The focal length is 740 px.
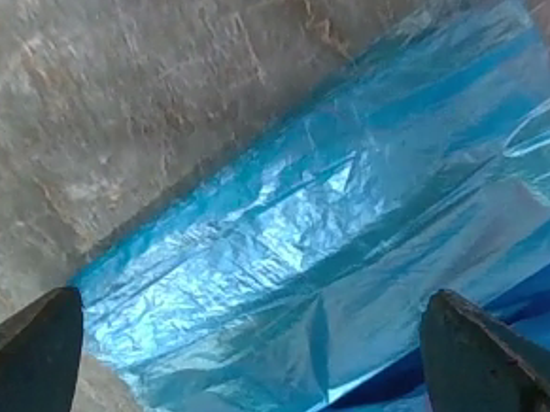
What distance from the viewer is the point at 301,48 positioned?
0.139 m

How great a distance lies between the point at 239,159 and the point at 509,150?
0.056 meters

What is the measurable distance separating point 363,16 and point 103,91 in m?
0.050

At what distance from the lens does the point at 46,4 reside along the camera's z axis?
0.127m

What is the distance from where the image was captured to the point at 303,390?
0.161 meters

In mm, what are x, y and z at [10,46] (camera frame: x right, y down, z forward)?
(-46, -28, 129)

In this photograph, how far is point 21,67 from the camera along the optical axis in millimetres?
131

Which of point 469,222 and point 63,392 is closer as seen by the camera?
point 63,392

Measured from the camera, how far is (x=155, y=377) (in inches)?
6.43

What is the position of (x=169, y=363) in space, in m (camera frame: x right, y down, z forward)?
(-0.023, 0.035, 0.162)

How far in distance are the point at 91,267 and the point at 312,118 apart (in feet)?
0.181

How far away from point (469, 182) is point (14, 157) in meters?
0.091

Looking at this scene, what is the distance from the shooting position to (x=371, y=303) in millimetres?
158

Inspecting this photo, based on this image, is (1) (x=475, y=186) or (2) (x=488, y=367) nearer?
(2) (x=488, y=367)

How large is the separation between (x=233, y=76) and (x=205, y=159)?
18 mm

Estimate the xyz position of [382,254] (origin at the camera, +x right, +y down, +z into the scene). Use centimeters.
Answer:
(2.3, 1.0, 15.6)

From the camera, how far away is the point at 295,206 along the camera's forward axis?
5.92 inches

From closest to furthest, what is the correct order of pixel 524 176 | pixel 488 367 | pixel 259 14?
pixel 488 367, pixel 259 14, pixel 524 176

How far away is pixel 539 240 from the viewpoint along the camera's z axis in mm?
161

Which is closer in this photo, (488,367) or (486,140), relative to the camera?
(488,367)

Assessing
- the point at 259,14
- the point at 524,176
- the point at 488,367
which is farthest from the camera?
the point at 524,176

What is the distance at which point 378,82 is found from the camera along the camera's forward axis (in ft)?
0.472
